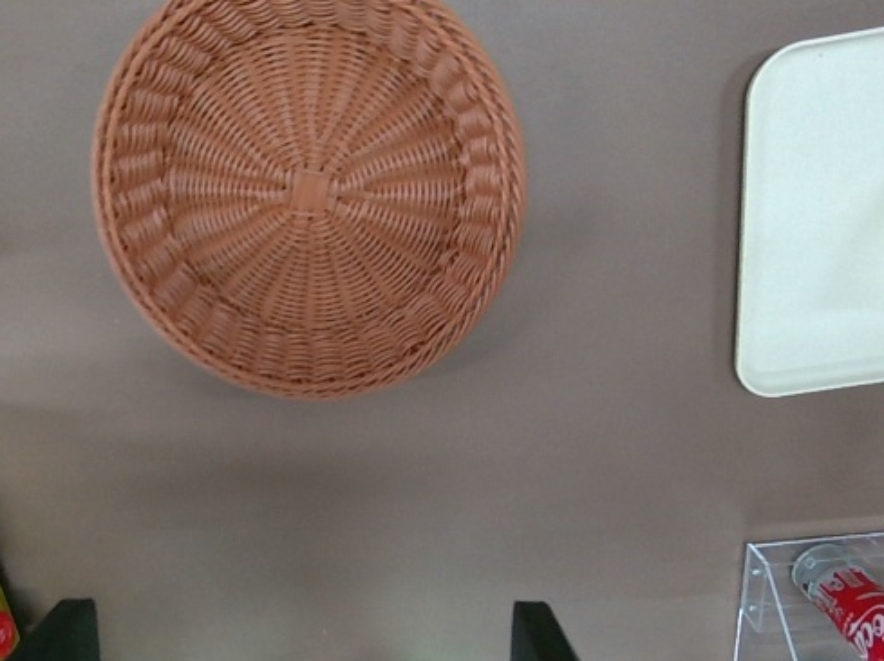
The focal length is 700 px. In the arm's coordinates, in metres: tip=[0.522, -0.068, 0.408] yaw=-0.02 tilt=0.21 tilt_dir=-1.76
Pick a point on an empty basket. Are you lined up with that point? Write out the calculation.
Empty basket: at (308, 170)
Where the gripper would land: (361, 267)
Error right in the picture ≈ -0.037 m
Error up in the picture ≈ 0.072 m
Picture right, in the arm's axes = (cos(yaw), sin(yaw)) = (cos(-0.02), sin(-0.02)) = (1.000, -0.020)
Picture up, in the arm's axes = (-sin(yaw), cos(yaw)) = (0.020, 1.000)
Move = error right * picture right + error up * picture up = -0.037 * (1.000, -0.020) + 0.072 * (0.020, 1.000) = (-0.036, 0.073) m
New position = tip + move = (0.522, -0.068) + (-0.036, 0.073) = (0.486, 0.005) m
Distance to move = sqrt((-0.036)^2 + 0.073^2) = 0.081 m
Lined up (within 0.02 m)? 0.081 >= 0.02, so no
